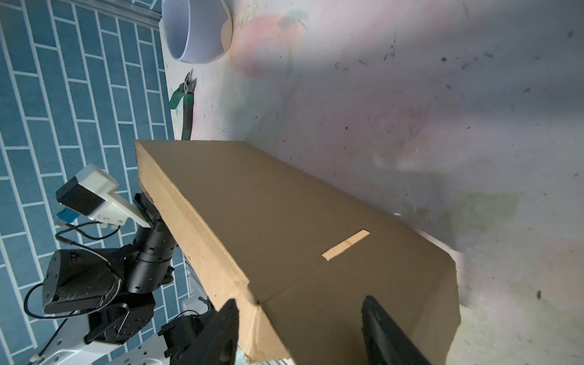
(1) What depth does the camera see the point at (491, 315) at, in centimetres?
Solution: approx. 16.6cm
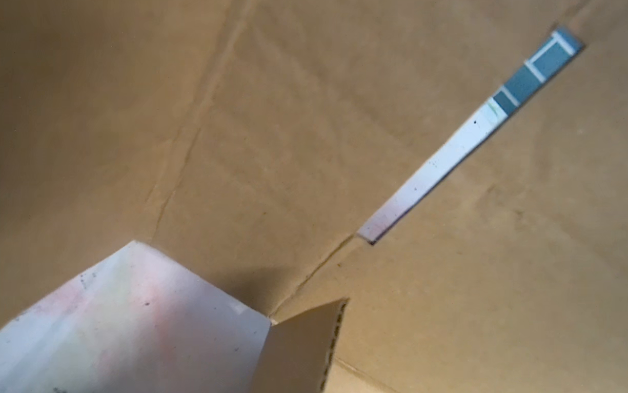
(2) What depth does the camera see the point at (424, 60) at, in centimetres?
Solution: approx. 7.7cm
